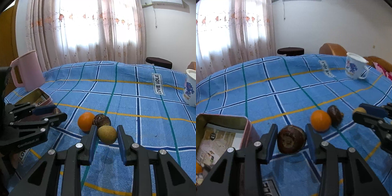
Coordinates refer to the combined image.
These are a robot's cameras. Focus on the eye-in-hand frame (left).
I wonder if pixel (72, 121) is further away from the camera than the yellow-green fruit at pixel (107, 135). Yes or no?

yes

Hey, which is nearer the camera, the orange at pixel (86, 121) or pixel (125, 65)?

the orange at pixel (86, 121)

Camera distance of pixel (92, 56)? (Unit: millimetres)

1260 millimetres

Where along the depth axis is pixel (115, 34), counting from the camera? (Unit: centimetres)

128.3 centimetres

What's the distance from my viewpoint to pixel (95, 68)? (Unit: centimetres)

37.9 centimetres

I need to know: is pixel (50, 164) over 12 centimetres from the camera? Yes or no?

no

